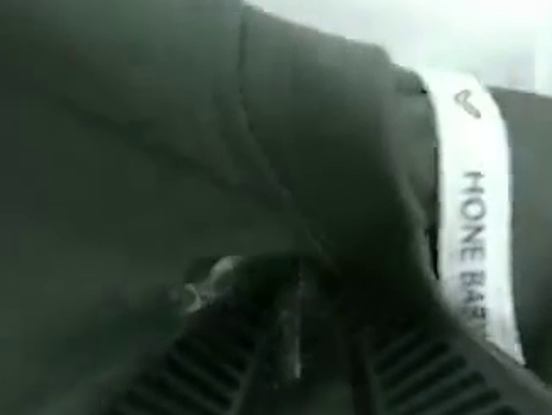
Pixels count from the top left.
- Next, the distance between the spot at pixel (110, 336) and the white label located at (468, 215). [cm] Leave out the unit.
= 6.6
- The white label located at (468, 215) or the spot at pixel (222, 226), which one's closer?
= white label located at (468, 215)
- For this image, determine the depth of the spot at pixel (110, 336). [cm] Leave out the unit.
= 13.6
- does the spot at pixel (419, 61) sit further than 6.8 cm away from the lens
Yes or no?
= yes
